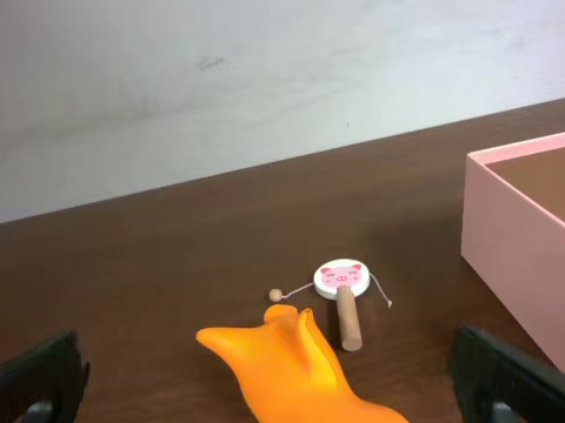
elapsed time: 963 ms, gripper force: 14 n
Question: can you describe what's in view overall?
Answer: a dark brown wooden surface sits against a pale wall, with a shiny orange toy near the bottom and a little rattle drum with a pig face just behind it. part of a pink box shows on the right. dark gripper fingers poke in at both lower corners.

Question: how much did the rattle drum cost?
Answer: can't tell from a photo

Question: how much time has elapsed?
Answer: the elapsed time is 963 ms.

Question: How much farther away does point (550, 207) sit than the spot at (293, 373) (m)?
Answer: Taking the spot at (293, 373) as the reference, point (550, 207) is farther away by 0.122m.

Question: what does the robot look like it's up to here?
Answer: it's probably getting ready to pick up something from the table, maybe to put it in the box.

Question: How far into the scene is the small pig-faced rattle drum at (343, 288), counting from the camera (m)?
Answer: In camera coordinates, the small pig-faced rattle drum at (343, 288) has a depth of 0.335m.

